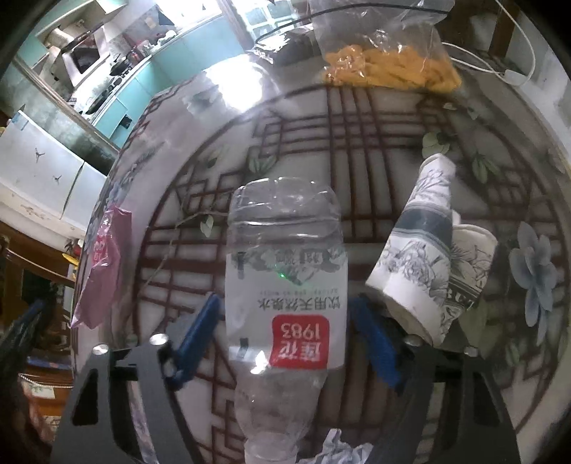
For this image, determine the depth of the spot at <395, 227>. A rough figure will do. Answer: About 10 centimeters.
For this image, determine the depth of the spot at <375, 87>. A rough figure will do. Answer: About 18 centimeters.
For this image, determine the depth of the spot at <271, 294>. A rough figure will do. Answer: About 9 centimeters.
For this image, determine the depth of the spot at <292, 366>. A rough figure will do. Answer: About 8 centimeters.
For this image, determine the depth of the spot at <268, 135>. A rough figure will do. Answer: About 20 centimeters.
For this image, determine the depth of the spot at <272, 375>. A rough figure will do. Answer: About 8 centimeters.
